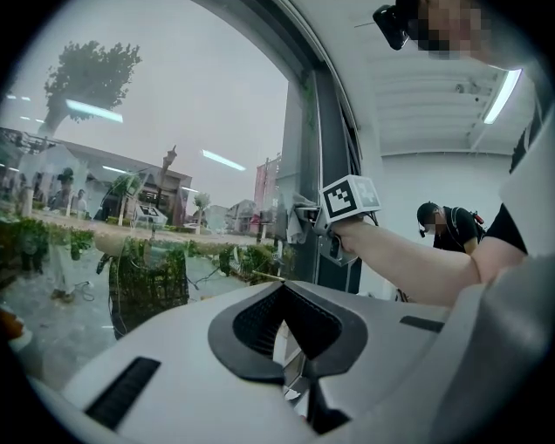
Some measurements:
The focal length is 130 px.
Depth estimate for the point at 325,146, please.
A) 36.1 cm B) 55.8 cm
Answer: B
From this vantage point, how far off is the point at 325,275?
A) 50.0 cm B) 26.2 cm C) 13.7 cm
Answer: A
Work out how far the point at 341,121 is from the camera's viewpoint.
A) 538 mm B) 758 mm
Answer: A
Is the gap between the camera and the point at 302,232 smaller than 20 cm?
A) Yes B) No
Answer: B
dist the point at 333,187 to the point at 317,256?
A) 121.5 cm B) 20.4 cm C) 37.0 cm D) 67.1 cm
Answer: C
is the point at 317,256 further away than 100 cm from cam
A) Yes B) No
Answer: B
